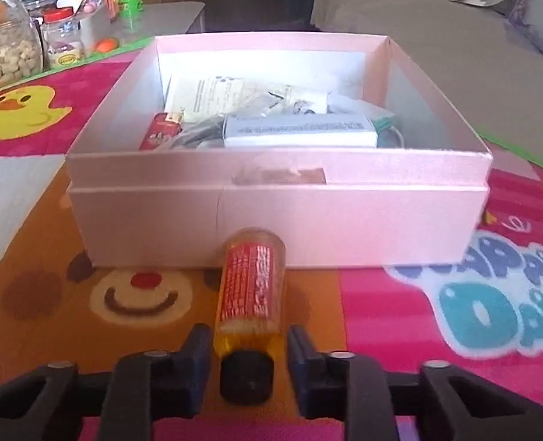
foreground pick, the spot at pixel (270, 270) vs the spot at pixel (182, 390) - the spot at pixel (182, 390)
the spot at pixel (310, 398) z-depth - 93 millimetres
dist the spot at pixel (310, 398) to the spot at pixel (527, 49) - 1166 millimetres
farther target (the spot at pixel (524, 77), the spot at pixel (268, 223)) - the spot at pixel (524, 77)
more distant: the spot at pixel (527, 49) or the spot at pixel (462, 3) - the spot at pixel (462, 3)
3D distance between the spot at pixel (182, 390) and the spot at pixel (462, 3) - 1486 millimetres
